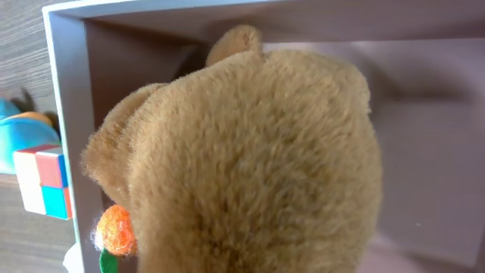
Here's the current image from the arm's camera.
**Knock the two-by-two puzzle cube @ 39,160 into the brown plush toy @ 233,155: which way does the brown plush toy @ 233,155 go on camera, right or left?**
right

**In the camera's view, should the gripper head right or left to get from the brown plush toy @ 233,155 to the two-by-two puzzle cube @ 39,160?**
left

